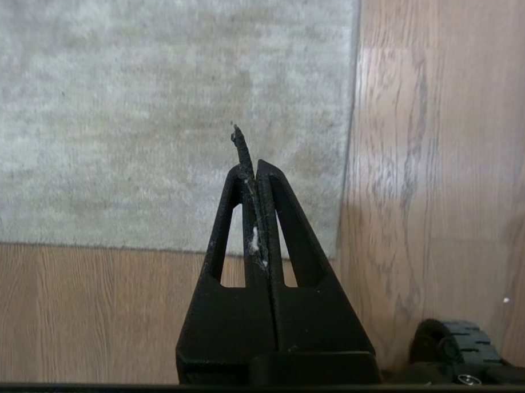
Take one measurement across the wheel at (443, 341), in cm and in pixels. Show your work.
Actual size ≈ 10.8 cm
Opposite edges: (412, 341), (490, 342)
Apparent size = √((490 - 412)² + (342 - 341)²) = 78 px
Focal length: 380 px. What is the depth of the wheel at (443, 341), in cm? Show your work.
Depth = focal length · actual size / apparent size = 380 · 10.8 / 78 = 52.6 cm
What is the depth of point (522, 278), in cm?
59.0
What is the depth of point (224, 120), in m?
0.569
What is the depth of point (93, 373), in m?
0.606
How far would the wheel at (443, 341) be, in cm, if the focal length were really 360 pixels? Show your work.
Depth = focal length · actual size / apparent size = 360 · 10.8 / 78 = 49.8 cm
